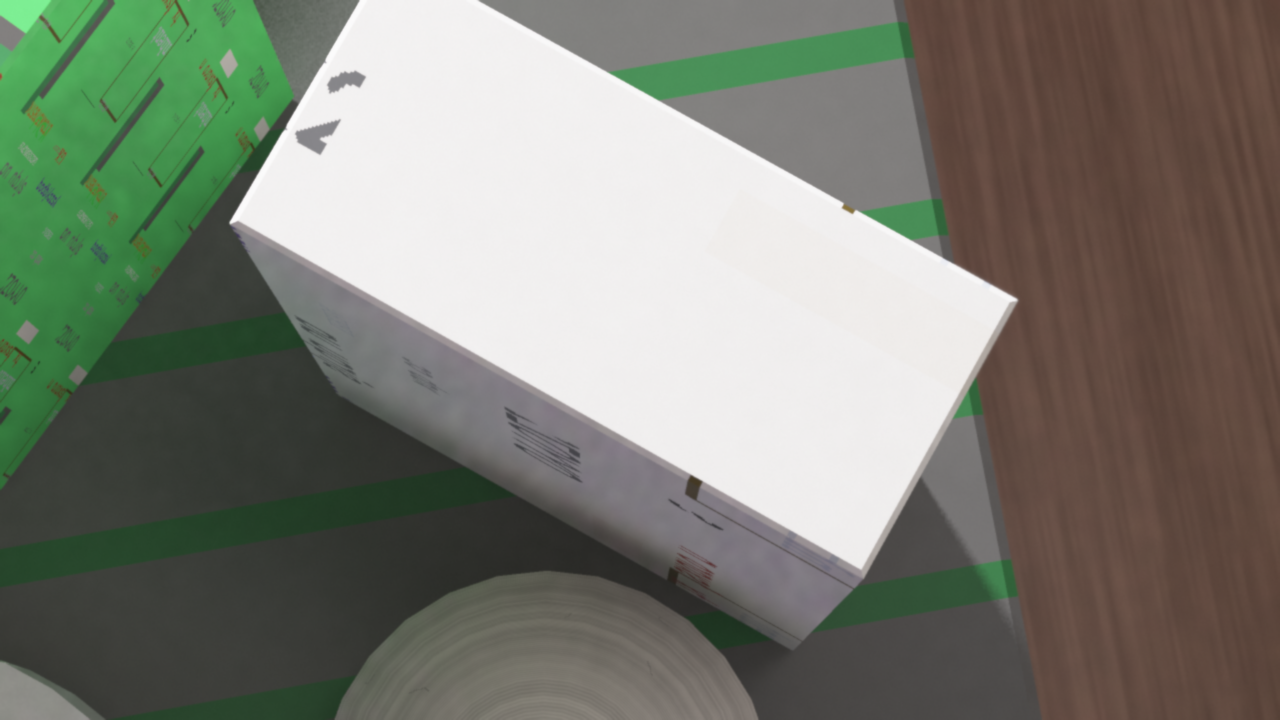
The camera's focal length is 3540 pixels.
the surface at 478,422 observed depth = 50.4 cm
depth of the box seen at 612,308 = 42.9 cm
real distance the box seen at 612,308 to the surface at 478,422 = 8.0 cm
nearest pick (the surface at 504,578, the surface at 985,83) = The surface at 504,578
the surface at 83,179 vs the surface at 202,635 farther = The surface at 202,635
direct distance the surface at 504,578–the surface at 985,83 = 89.7 cm
camera range to the surface at 552,457 = 49.4 cm
the surface at 348,385 depth estimate = 56.7 cm
